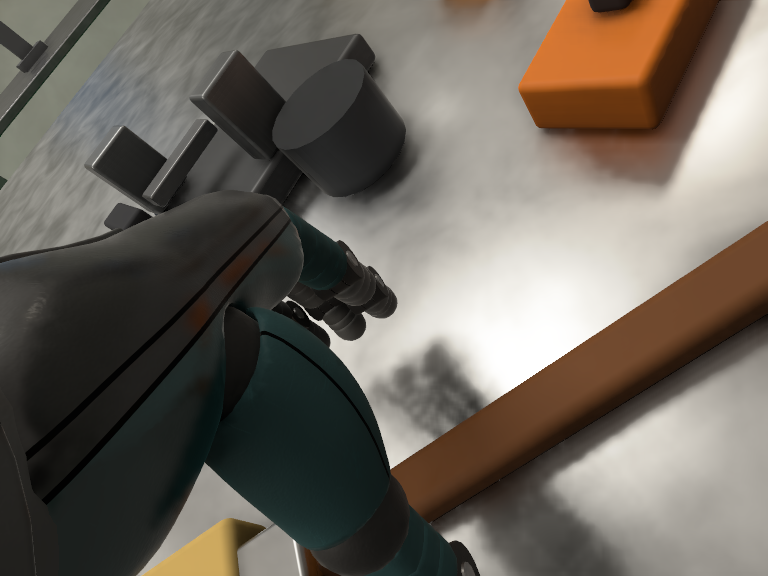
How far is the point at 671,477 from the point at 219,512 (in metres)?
0.202

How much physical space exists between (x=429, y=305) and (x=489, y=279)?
31 mm

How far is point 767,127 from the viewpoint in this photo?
0.198 m

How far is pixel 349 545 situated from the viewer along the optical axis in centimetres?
10.0

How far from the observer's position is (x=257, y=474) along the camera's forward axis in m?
0.089

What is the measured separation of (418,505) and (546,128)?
7.39 inches

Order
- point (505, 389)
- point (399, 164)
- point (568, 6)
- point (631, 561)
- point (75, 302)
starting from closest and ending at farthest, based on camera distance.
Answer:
point (75, 302) → point (631, 561) → point (505, 389) → point (568, 6) → point (399, 164)

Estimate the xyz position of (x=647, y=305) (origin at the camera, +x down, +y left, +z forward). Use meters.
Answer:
(0.006, -0.088, 0.175)

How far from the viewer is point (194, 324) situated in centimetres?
7.6

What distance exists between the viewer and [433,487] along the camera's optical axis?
185mm

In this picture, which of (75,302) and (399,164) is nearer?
(75,302)

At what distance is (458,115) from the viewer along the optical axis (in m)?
0.307

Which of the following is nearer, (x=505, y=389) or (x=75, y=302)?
(x=75, y=302)

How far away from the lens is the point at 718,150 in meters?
0.205

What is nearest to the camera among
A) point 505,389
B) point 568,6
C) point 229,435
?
point 229,435

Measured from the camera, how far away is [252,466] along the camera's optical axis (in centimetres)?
8.8

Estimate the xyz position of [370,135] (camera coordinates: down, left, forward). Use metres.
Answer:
(-0.088, 0.008, 0.303)

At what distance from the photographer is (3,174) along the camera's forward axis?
3849mm

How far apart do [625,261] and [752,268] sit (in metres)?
0.047

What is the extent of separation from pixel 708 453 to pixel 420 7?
36.3 centimetres

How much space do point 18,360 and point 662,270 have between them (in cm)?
19.8

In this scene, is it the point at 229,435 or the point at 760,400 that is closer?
the point at 229,435

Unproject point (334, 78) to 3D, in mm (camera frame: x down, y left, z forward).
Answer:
(-126, 30, 316)
